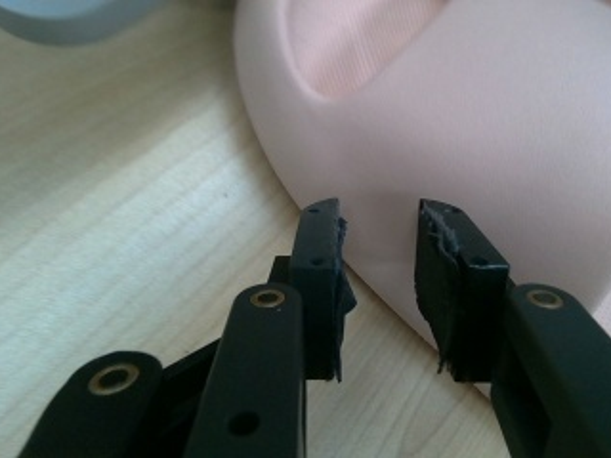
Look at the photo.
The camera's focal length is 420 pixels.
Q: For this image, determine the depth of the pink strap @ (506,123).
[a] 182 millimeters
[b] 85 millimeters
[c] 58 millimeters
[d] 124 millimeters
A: [b]
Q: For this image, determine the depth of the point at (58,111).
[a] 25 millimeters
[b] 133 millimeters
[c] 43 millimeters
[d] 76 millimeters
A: [b]
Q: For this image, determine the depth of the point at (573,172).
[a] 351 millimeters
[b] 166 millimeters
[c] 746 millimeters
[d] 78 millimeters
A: [d]
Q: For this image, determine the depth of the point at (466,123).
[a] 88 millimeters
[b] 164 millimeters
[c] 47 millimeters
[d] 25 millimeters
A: [a]
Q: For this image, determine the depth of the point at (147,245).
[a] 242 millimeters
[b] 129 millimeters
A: [b]
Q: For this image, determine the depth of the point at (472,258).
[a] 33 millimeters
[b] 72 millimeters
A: [b]
